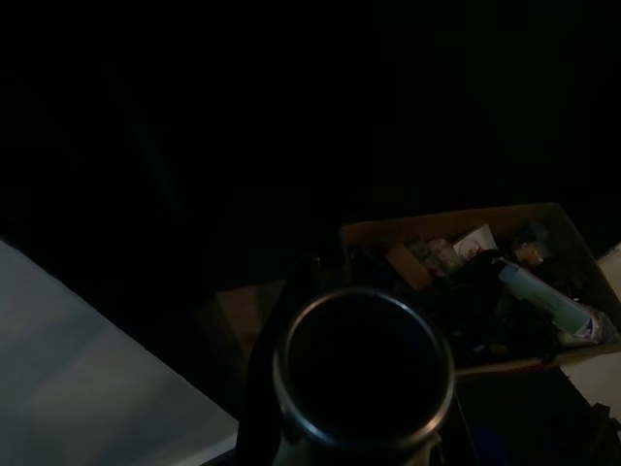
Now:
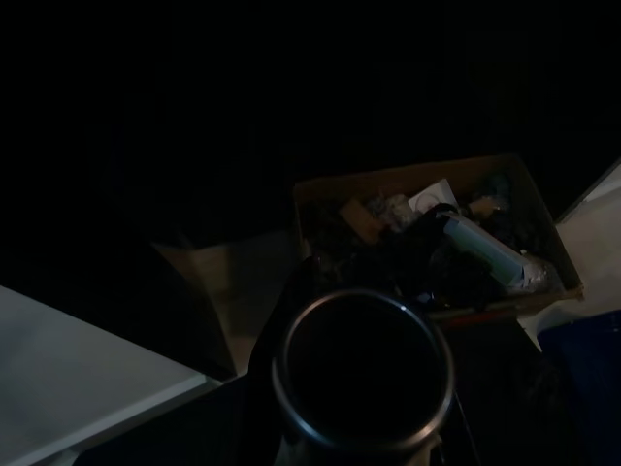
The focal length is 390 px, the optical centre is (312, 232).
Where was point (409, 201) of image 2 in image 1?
[454, 246]
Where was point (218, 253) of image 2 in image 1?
[246, 296]
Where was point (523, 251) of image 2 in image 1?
[576, 300]
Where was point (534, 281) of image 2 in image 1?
[597, 331]
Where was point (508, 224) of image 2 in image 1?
[563, 273]
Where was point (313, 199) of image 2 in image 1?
[358, 241]
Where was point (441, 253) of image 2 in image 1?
[506, 302]
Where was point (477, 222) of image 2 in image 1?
[528, 270]
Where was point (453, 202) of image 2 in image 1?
[495, 248]
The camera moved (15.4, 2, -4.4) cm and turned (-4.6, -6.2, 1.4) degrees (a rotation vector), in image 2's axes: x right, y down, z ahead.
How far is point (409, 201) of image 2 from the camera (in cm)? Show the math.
In image 1: (454, 246)
Lens distortion: small
With the camera's turn undone = (454, 246) rotated by (4.6, 6.2, -1.4) degrees = (504, 210)
Disparity in x = 504 - 409 = 95 px
Pixels from centre = 504 - 312 = 192 px
Depth = (focal length × move right - pixels from centre × move ahead) / disparity = (390 × 15.4 - 192 × (-4.4)) / 95 = (6006 - (-844.8)) / 95 = 6850.8 / 95 = 72.1 cm
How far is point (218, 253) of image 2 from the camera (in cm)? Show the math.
In image 1: (246, 296)
Lens distortion: small
With the camera's turn undone = (246, 296) rotated by (4.6, 6.2, -1.4) degrees = (290, 265)
Disparity in x = 290 - 218 = 72 px
Pixels from centre = 290 - 312 = -22 px
Depth = (focal length × move right - pixels from centre × move ahead) / disparity = (390 × 15.4 - (-22) × (-4.4)) / 72 = (6006 - 96.8) / 72 = 5909.2 / 72 = 82.1 cm
